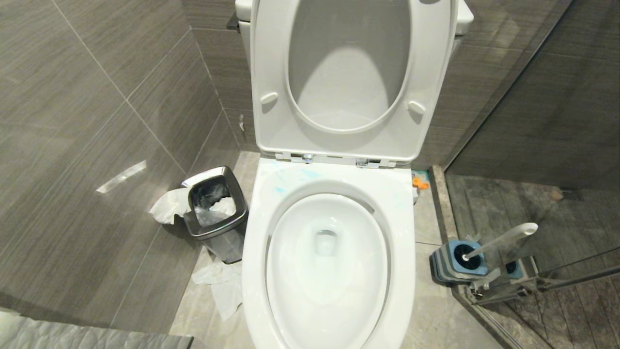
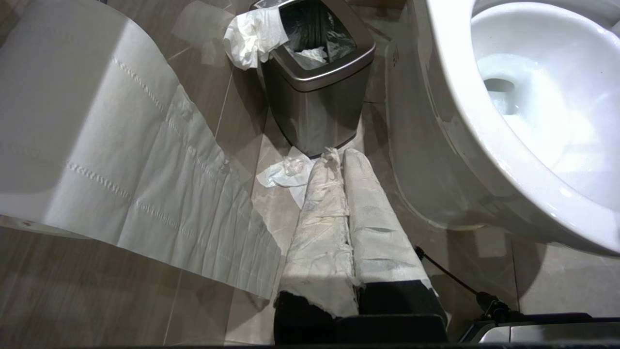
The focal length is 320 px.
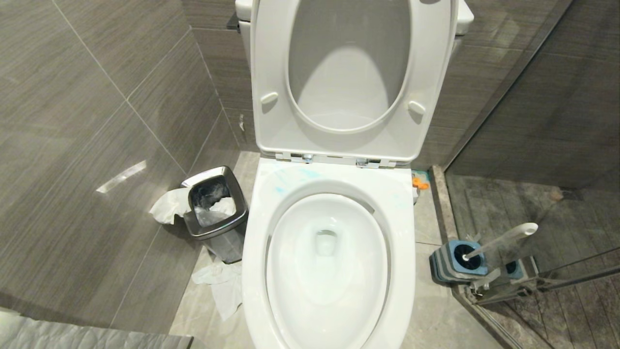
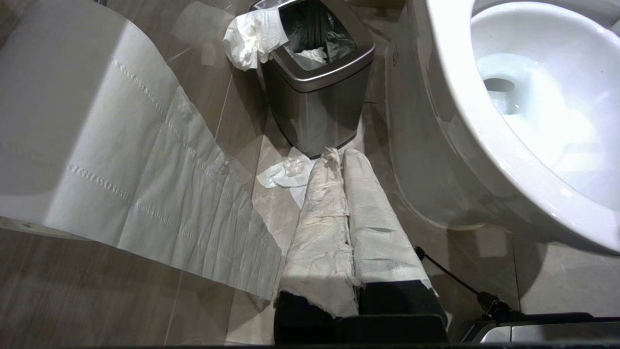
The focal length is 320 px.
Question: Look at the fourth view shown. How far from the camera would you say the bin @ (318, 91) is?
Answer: 56.0 cm

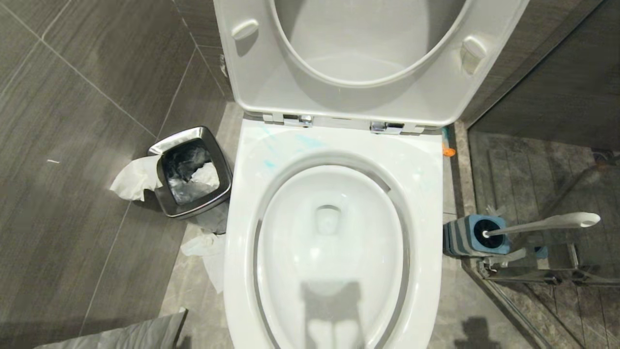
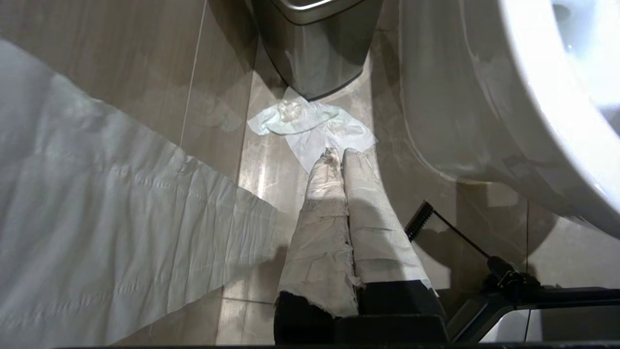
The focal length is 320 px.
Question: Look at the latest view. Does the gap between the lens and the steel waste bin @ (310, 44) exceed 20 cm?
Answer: yes

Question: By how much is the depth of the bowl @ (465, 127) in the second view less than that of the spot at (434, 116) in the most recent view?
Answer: 20.4 cm

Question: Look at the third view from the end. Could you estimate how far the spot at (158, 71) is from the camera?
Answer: 17.2 cm

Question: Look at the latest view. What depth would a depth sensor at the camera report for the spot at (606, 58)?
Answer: 42.4 cm

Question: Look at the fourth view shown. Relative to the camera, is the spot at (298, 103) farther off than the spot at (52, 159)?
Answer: yes

